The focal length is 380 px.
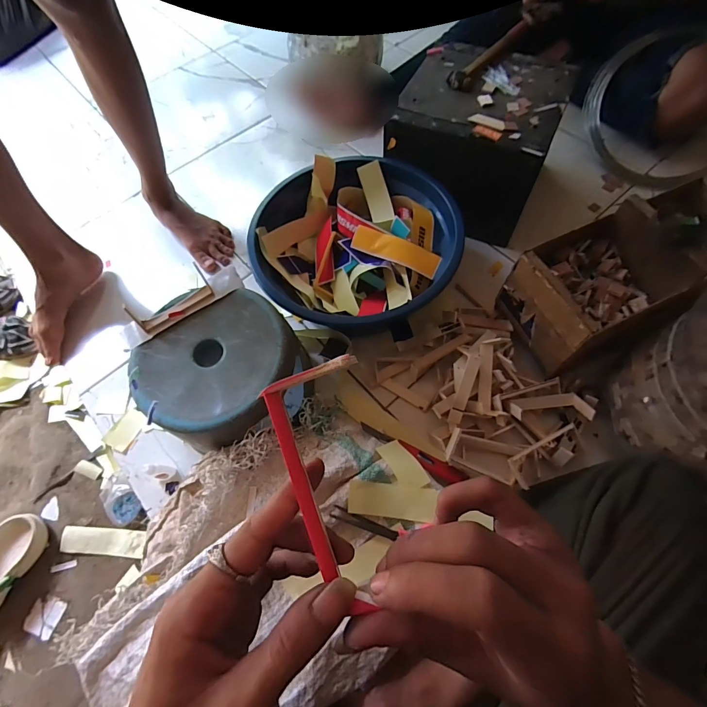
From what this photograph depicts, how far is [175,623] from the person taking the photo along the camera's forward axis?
0.166 metres

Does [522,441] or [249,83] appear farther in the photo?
[249,83]

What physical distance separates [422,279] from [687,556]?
1.617 ft

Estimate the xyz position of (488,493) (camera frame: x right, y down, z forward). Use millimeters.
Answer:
(69, 72, 194)

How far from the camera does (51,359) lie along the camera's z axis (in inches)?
28.16

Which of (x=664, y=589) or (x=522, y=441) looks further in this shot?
(x=522, y=441)

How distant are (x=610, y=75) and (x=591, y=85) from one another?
35 millimetres

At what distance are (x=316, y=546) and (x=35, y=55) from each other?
5.665 feet

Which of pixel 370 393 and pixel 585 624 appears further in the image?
pixel 370 393

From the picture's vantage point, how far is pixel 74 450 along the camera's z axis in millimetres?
758

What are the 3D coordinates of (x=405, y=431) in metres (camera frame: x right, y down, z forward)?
(0.088, 0.132, 0.639)

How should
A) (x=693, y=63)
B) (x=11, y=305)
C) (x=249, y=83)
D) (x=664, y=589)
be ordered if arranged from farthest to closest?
(x=249, y=83)
(x=11, y=305)
(x=693, y=63)
(x=664, y=589)

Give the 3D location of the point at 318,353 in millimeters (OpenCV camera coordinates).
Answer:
(-65, 0, 700)

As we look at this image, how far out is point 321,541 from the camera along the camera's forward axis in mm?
179

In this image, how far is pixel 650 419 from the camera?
1.642 ft

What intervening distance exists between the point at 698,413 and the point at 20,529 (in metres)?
1.066

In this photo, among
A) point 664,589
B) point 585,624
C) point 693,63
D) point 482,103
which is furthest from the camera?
point 693,63

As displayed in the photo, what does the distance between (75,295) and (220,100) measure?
65.4 cm

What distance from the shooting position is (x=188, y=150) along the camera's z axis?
92.7cm

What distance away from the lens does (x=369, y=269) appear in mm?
636

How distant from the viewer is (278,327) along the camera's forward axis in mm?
540

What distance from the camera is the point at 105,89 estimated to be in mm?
556

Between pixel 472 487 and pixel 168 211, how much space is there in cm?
80.3
